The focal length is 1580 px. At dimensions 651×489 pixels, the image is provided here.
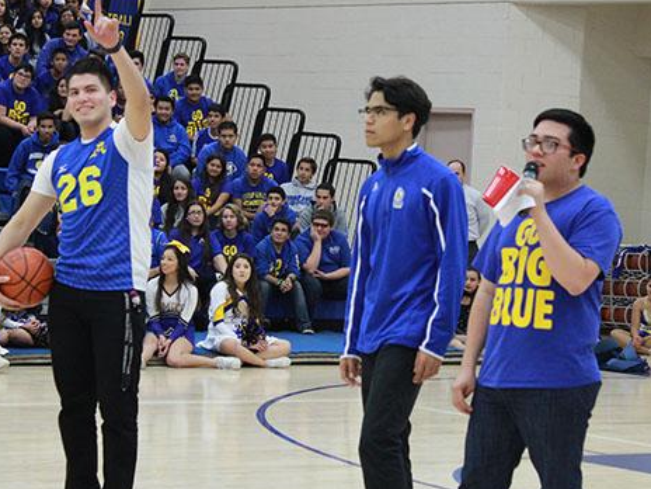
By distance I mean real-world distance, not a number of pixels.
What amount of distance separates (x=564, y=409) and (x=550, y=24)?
14.1 metres

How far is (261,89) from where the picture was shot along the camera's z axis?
20.1m

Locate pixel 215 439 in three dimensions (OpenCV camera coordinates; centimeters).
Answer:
(-63, 110, 898)

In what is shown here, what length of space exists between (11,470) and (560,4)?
39.5ft

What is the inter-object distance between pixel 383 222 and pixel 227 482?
2684 mm

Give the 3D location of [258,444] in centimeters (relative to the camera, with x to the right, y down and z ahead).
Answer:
(-37, 112, 887)

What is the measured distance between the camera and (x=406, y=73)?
62.4 feet

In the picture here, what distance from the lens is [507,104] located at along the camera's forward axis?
18.1 metres

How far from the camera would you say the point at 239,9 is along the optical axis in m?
20.5

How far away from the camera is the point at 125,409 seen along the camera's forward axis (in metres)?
5.87

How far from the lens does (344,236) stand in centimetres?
1638

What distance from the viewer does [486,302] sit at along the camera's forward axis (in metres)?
4.84

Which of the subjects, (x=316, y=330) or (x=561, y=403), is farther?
(x=316, y=330)

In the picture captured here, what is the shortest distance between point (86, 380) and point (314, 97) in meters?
14.1

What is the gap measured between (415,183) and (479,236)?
11.9 metres

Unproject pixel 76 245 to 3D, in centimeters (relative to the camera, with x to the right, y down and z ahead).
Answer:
(-93, 0, 590)

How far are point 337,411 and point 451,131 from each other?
8.45 metres

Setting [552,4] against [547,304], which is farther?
[552,4]

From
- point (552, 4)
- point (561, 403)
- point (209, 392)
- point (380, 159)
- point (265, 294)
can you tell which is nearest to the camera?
point (561, 403)

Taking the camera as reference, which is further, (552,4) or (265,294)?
(552,4)

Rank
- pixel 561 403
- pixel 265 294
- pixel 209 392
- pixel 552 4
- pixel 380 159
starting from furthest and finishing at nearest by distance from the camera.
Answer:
1. pixel 552 4
2. pixel 265 294
3. pixel 209 392
4. pixel 380 159
5. pixel 561 403

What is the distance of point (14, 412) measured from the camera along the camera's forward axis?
955 centimetres

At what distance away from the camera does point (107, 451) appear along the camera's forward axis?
19.4 feet
